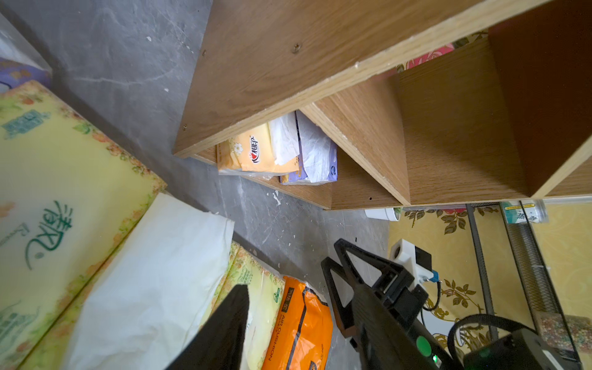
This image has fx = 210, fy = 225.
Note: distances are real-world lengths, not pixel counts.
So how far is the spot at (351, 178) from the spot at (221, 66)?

31.4 cm.

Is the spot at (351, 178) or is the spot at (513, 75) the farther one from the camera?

The spot at (351, 178).

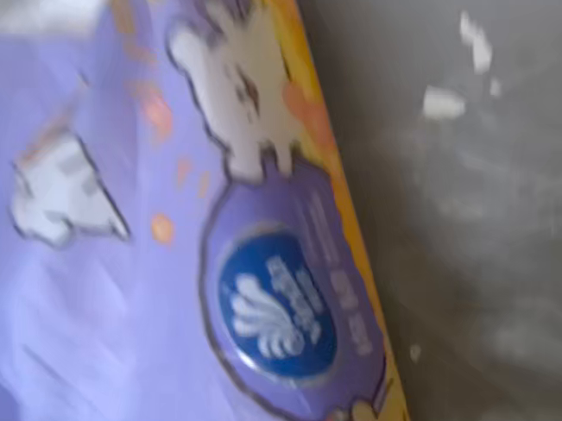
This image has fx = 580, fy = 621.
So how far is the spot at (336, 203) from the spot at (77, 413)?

6.4 cm.

